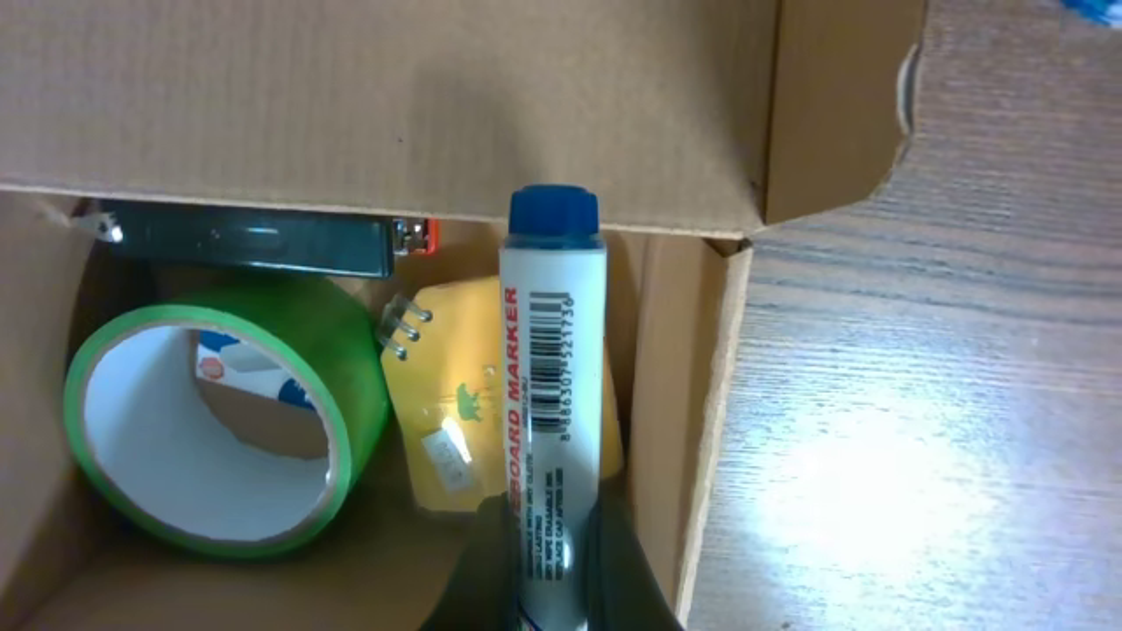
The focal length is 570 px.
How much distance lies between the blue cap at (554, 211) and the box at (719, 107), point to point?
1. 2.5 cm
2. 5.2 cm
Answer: 2
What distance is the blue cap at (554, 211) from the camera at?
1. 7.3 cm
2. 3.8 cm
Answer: 1
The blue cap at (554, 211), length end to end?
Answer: 1.1 cm
